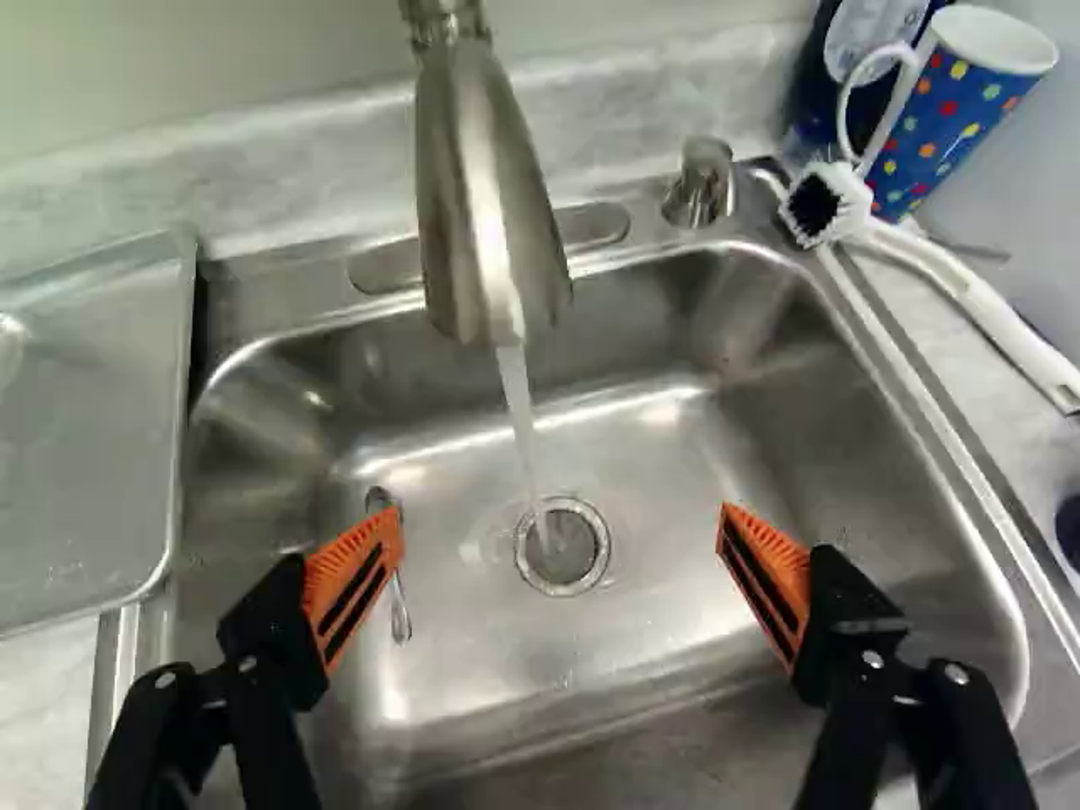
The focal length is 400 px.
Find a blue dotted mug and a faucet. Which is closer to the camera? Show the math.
Blue dotted mug: at (976, 63), depth ~ 25.0 cm
Faucet: at (493, 260), depth ~ 11.9 cm
Comparison: 11.9 < 25.0
Closer to the camera: faucet
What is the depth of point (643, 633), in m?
0.430
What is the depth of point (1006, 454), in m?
0.288
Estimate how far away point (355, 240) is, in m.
0.374
